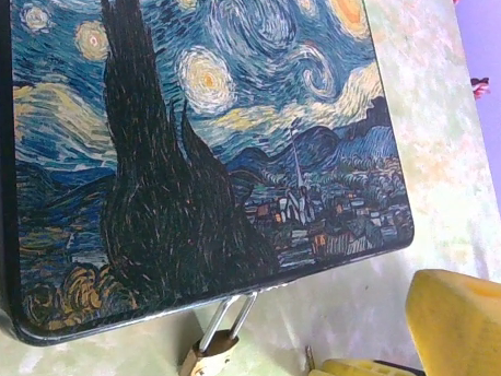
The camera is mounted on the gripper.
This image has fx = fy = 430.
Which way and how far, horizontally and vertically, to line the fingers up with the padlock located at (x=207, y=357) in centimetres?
0.8 centimeters right / 14.3 centimeters down
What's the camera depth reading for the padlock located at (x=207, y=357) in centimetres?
About 22.6 centimeters
